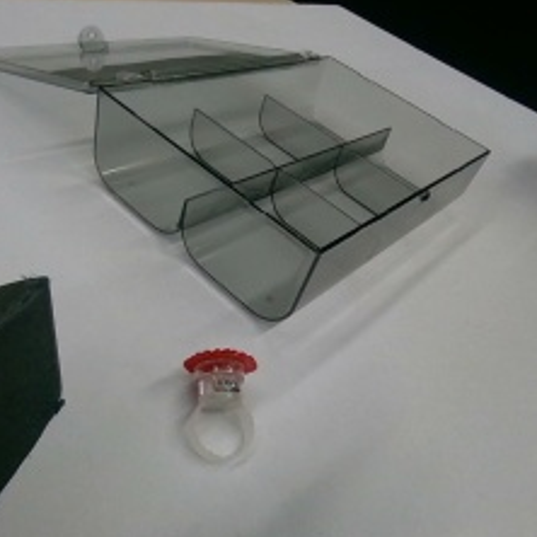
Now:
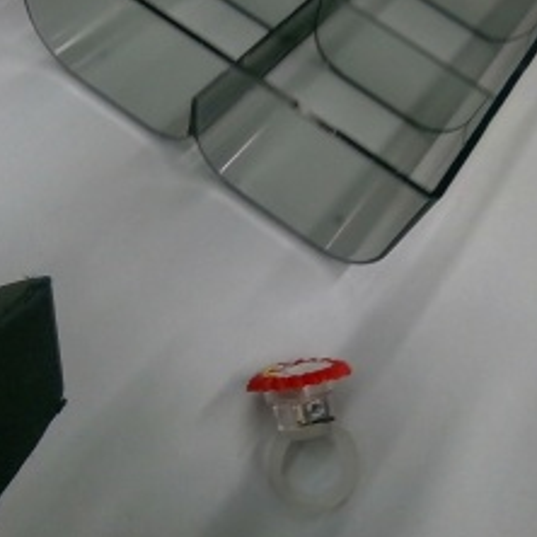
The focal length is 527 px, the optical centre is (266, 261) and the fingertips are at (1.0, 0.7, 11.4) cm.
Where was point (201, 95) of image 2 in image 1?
[193, 198]
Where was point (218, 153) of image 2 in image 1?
[195, 240]
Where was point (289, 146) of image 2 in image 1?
[245, 242]
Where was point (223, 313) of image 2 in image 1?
[176, 334]
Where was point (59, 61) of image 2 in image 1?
[104, 181]
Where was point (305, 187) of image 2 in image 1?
[249, 271]
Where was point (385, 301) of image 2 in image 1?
[294, 353]
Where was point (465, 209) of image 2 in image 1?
[361, 315]
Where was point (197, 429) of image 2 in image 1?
[140, 396]
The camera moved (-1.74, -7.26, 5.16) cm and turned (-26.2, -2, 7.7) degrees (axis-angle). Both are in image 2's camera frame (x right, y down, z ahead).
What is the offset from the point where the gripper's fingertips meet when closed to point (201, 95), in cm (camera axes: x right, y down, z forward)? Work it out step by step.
In image 1: (193, 198)
Lens distortion: small
Corrected for the turn = (193, 198) rotated by (26.2, 2, -7.7) degrees = (173, -67)
Parallax in y = -67 - 95 = -162 px
Pixels from centre = -67 - 261 = -328 px
Depth = (focal length · move down - pixels from centre · move ahead) / parallax = (527 · (-7.26) - (-328) · 5.16) / (-162) = (-3826.02 - (-1692.48)) / (-162) = -2133.54 / (-162) = 13.2 cm
Right of the camera = (x - centre x) · depth / focal length = (201 - 266) · 13.2 / 527 = -1.6 cm
Down from the camera = (y - centre y) · depth / focal length = (95 - 261) · 13.2 / 527 = -4.2 cm
From the fingertips = (right, down, depth) - fingertips = (-1.6, -4.2, 13.2) - (1.0, 0.7, 11.4) = (-2.6, -4.9, 1.8) cm
Would closing now pinch that exact spot? no
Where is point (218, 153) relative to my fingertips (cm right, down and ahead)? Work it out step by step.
In image 1: (195, 240)
Lens distortion: small
Corrected for the turn = (195, 240) rotated by (26.2, 2, -7.7) degrees = (186, -13)
Parallax in y = -13 - 153 = -166 px
Pixels from centre = -13 - 261 = -274 px
Depth = (focal length · move down - pixels from centre · move ahead) / parallax = (527 · (-7.26) - (-274) · 5.16) / (-166) = (-3826.02 - (-1413.84)) / (-166) = -2412.18 / (-166) = 14.5 cm
Right of the camera = (x - centre x) · depth / focal length = (218 - 266) · 14.5 / 527 = -1.3 cm
Down from the camera = (y - centre y) · depth / focal length = (153 - 261) · 14.5 / 527 = -3.0 cm
From the fingertips = (right, down, depth) - fingertips = (-1.3, -3.0, 14.5) - (1.0, 0.7, 11.4) = (-2.3, -3.7, 3.1) cm
Would closing now pinch that exact spot? no
